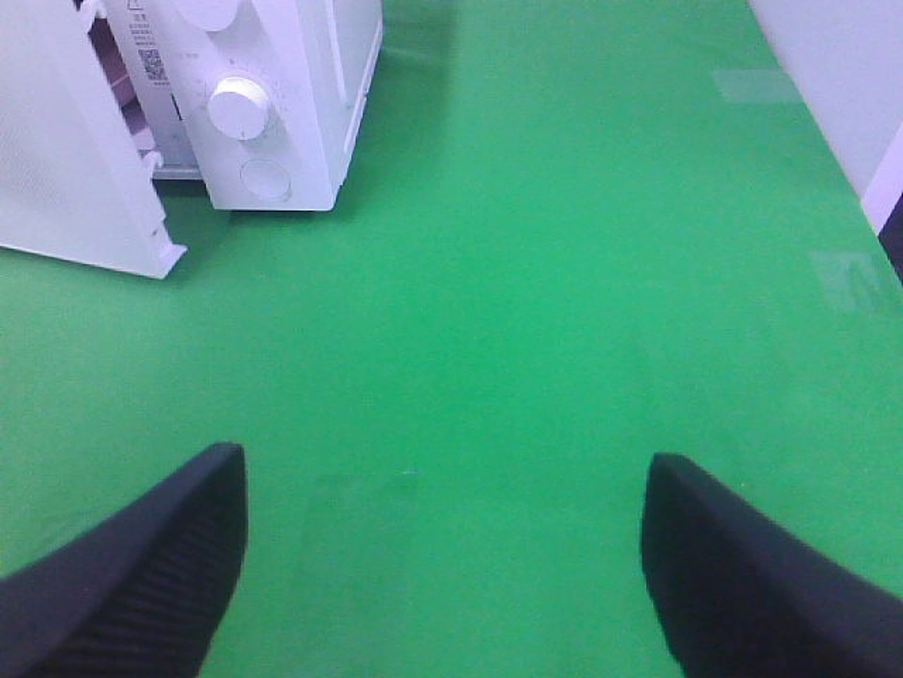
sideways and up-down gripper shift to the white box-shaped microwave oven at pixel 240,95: 123 mm to the left and 42 mm up
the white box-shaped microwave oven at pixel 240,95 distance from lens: 436 mm
